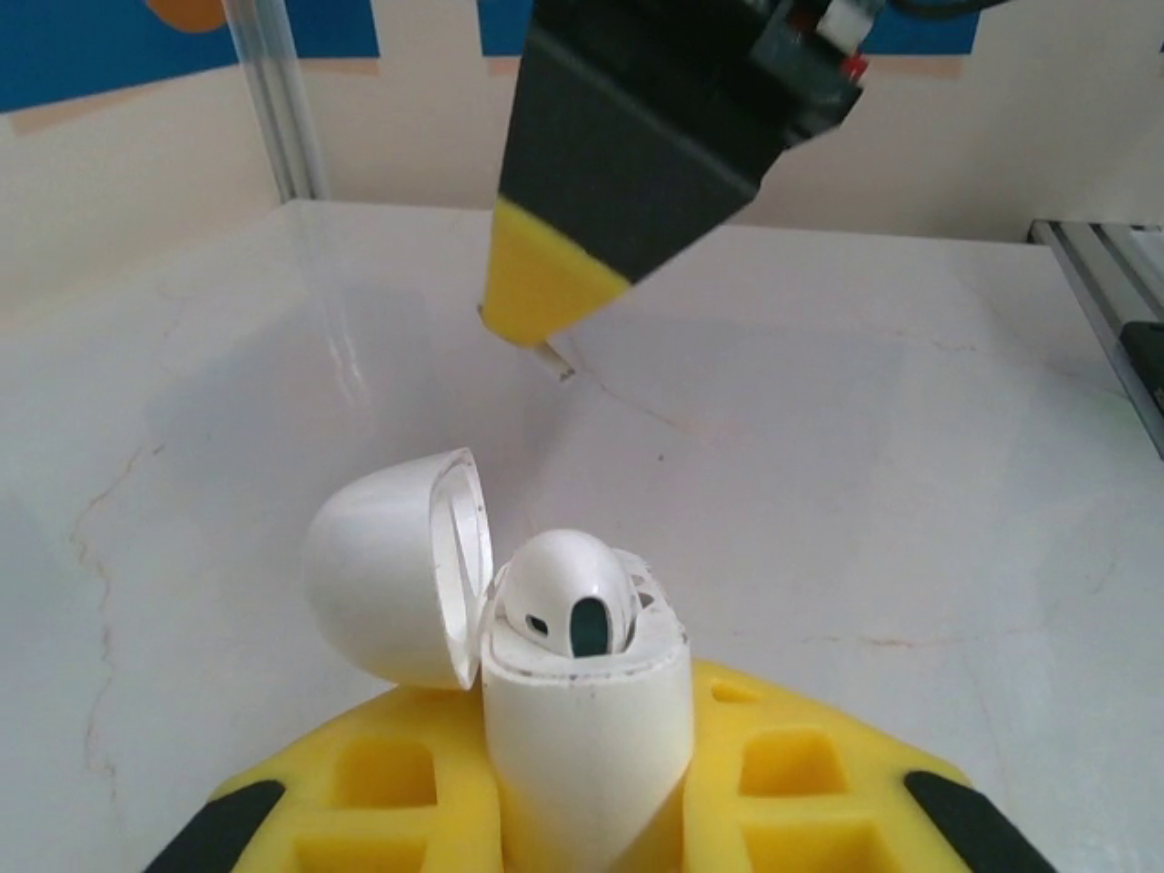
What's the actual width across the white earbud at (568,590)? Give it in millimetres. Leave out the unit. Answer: 13
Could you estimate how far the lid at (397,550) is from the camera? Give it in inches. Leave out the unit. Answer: 2.4
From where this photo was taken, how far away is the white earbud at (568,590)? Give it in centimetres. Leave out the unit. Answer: 6.5
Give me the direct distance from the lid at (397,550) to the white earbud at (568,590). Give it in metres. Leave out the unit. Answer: 0.016
